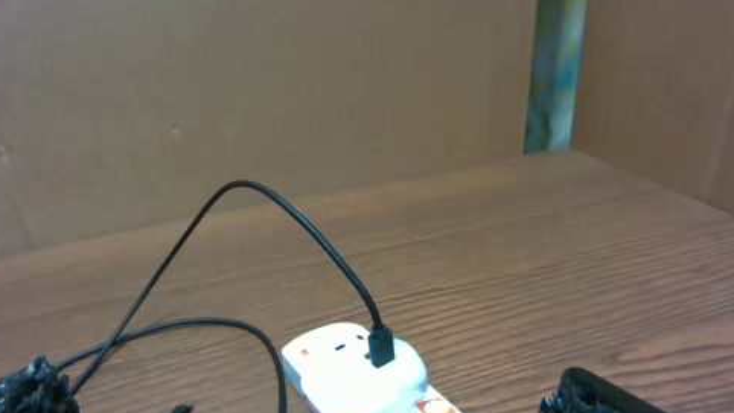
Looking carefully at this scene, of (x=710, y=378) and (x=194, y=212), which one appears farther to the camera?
(x=194, y=212)

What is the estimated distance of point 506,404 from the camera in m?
0.324

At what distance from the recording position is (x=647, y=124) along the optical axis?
2.046ft

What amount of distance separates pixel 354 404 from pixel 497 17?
1.794 ft

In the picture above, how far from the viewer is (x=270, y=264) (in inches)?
19.34

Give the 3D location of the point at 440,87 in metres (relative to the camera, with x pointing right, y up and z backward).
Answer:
(0.094, 0.155, -0.658)

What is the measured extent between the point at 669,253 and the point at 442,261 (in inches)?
8.04

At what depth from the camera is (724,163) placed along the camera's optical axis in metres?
0.546

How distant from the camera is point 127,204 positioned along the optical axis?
57.4cm

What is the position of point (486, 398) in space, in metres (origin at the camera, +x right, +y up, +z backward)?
(0.077, -0.125, -0.328)

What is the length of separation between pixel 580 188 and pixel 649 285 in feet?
0.691

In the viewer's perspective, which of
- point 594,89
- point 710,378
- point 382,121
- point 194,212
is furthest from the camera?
point 594,89

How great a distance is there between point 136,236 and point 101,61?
202mm

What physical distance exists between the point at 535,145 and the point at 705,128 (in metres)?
0.223

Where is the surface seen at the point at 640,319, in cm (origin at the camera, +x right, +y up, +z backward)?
(20.7, -8.6, -39.6)

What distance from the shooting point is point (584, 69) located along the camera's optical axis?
70.8 centimetres

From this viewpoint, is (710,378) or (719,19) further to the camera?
(719,19)

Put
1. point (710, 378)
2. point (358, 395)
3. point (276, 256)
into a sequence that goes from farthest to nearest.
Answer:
point (276, 256), point (710, 378), point (358, 395)

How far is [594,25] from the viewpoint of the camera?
0.676 m

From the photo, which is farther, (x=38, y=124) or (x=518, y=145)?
(x=518, y=145)

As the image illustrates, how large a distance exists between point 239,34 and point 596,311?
0.451 meters

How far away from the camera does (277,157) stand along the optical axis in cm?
61.7

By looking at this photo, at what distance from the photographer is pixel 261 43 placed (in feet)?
1.847
